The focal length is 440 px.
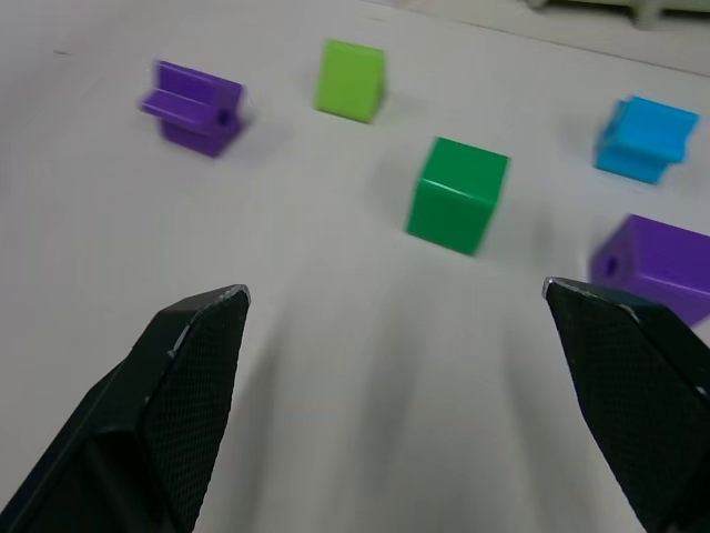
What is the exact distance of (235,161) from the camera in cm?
18.8

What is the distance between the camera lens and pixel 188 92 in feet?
0.57

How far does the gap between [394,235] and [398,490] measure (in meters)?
0.09

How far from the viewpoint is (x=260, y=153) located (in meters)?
0.19

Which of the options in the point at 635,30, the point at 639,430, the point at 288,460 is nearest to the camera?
the point at 639,430

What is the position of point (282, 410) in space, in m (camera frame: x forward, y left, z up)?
(0.124, 0.021, -0.042)

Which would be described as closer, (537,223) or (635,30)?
(537,223)

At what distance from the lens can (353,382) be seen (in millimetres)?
132

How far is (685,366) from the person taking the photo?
0.204 feet

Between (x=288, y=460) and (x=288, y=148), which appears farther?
(x=288, y=148)

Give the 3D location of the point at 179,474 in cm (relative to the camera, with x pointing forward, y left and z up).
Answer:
(6.5, 2.6, -3.2)

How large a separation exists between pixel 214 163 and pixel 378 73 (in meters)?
0.08

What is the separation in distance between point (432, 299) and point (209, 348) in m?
0.09

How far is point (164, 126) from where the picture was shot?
0.18 metres

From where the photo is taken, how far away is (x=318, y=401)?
127 millimetres

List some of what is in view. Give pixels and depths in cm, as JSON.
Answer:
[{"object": "dark green block", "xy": [457, 194], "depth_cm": 14.7}]

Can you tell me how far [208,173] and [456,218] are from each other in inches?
4.08

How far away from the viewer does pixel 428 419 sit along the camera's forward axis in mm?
127
